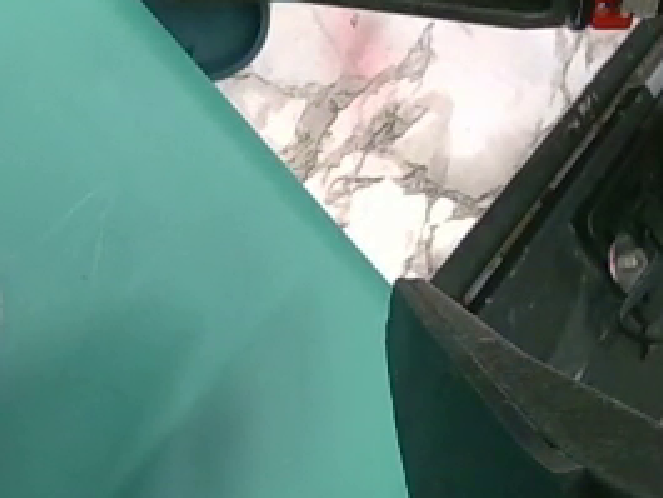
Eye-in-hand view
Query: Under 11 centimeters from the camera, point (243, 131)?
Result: Nope
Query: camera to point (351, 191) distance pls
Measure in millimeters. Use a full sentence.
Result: From where the picture was taken, point (351, 191) is about 406 millimeters away.
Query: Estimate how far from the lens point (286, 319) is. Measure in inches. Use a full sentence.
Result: From the lens, point (286, 319) is about 7 inches away.
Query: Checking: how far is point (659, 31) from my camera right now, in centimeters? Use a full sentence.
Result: Looking through the camera, point (659, 31) is about 57 centimeters away.
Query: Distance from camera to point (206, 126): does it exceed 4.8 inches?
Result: Yep
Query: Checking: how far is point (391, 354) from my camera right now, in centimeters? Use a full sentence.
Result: The estimated depth of point (391, 354) from the camera is 15 centimeters.
